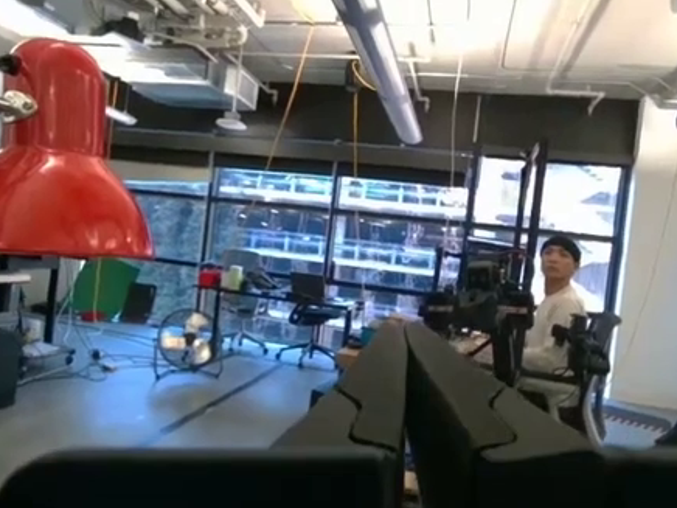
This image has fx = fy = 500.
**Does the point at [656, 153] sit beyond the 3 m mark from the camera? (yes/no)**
yes

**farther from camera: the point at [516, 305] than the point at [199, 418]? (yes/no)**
no

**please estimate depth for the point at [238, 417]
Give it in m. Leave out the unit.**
3.52

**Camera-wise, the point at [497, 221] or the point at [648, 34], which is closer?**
point at [648, 34]

